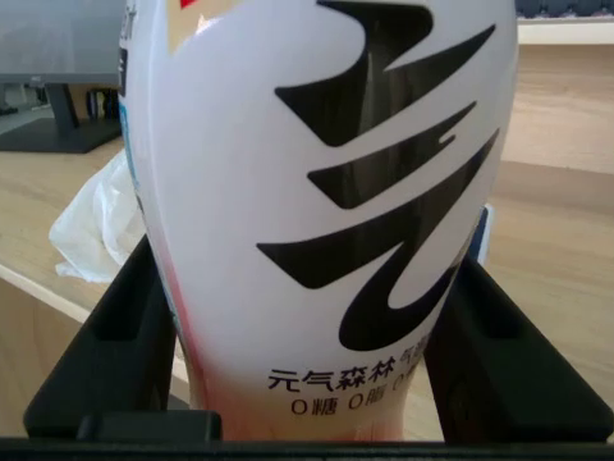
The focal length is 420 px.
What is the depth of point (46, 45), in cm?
72.5
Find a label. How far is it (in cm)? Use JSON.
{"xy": [342, 219], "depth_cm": 6.3}
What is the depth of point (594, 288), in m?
0.319
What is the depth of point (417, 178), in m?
0.063
